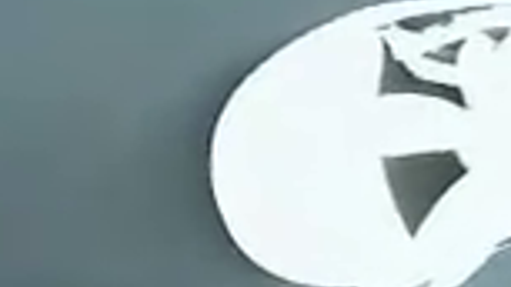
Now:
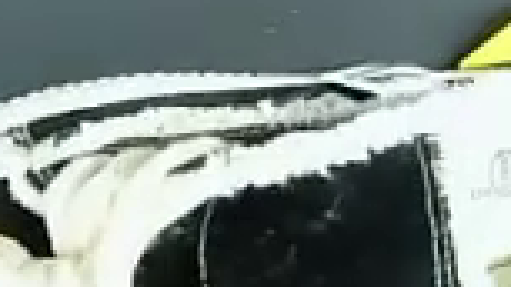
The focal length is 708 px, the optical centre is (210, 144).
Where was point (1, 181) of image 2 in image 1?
[397, 63]
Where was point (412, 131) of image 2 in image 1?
out of view
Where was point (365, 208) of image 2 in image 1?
out of view
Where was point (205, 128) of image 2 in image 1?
out of view
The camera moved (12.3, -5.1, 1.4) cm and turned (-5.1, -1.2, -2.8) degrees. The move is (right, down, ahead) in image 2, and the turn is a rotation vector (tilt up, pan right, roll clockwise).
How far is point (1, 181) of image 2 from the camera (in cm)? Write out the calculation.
In image 1: (397, 63)
Lens distortion: too large to triangulate
Depth ≈ 19.7 cm
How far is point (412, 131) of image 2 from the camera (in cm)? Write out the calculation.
In image 1: out of view, so can't triangulate
Depth ≈ 16.4 cm
